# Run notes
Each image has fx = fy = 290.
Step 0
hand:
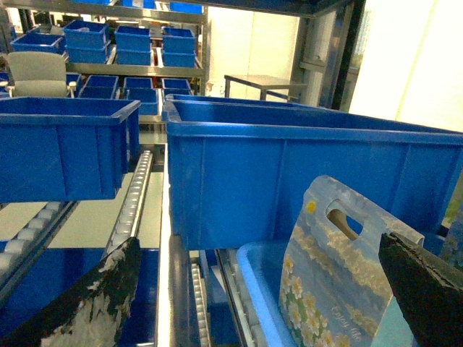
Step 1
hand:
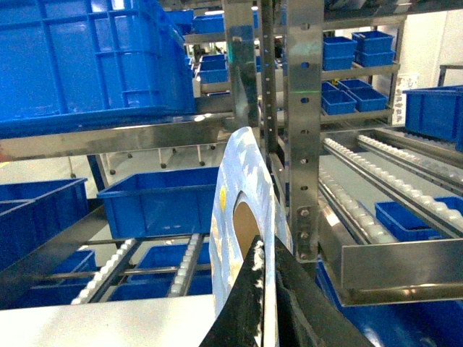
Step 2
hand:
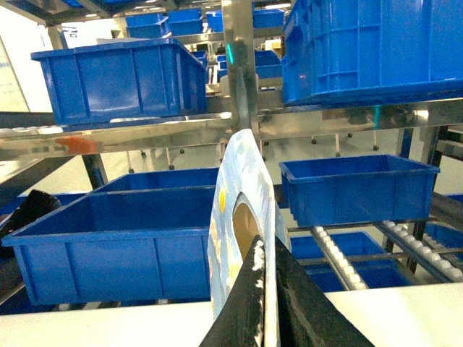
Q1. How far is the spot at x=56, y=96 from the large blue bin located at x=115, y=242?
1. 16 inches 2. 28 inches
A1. 1.

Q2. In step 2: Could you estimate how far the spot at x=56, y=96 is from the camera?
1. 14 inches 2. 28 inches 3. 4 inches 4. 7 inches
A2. 2.

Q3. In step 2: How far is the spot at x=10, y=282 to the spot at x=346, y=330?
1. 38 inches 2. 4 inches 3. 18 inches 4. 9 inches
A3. 1.

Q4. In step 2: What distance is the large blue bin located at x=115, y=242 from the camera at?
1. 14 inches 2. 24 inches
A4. 2.

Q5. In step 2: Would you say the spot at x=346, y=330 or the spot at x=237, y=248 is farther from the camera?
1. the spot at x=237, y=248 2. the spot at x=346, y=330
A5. 1.

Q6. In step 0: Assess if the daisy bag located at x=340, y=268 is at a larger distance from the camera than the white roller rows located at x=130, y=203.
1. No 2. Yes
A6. 1.

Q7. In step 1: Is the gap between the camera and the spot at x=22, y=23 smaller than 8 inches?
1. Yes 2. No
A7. 2.

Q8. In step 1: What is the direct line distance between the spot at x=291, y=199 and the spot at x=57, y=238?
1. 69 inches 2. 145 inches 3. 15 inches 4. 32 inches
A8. 4.

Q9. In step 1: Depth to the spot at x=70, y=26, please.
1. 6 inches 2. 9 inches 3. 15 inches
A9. 3.

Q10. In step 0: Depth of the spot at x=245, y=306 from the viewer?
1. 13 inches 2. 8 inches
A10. 1.

